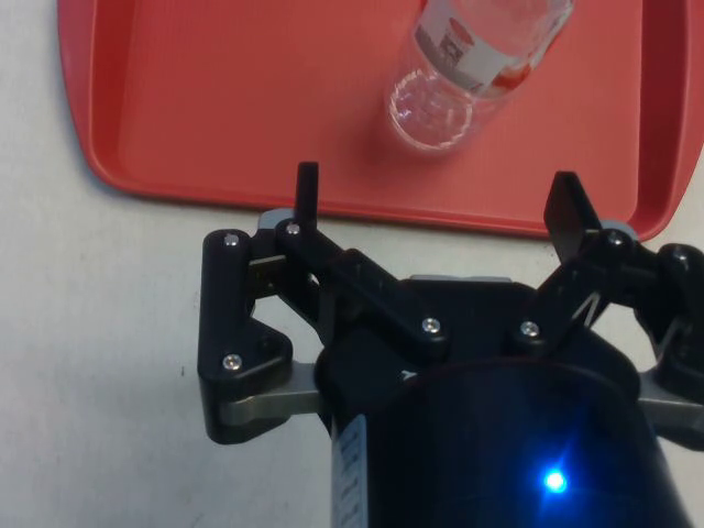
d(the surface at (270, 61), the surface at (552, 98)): 7.0 inches
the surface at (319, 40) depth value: 16.1 inches
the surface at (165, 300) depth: 15.0 inches
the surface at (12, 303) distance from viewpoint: 14.6 inches
